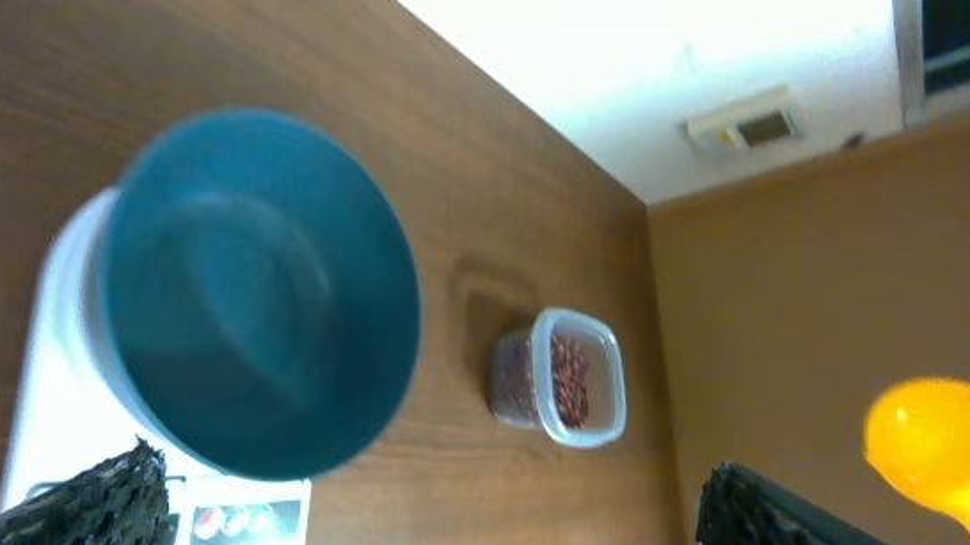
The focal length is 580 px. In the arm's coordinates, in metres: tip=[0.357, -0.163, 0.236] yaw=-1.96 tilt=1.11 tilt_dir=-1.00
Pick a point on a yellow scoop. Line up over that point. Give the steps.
Yellow scoop: pixel (937, 423)
Going straight down, the gripper lands at: (12, 494)
Error right in the image ≈ 0.324 m
Error up in the image ≈ 0.039 m
Image right, in the arm's axes = (cos(yaw), sin(yaw)) = (cos(-1.96), sin(-1.96)) = (-0.379, -0.925)
Image up, in the arm's axes = (-sin(yaw), cos(yaw)) = (0.925, -0.379)
Move = error right × image right + error up × image up = 0.324 × (-0.379, -0.925) + 0.039 × (0.925, -0.379) = (-0.087, -0.314) m
Goal = tip + move = (0.357, -0.163) + (-0.087, -0.314) = (0.270, -0.477) m
Distance to move = √((-0.087)² + (-0.314)²) = 0.326 m
Lined up to begin with (within 0.02 m)? 0.326 ≥ 0.02, so no
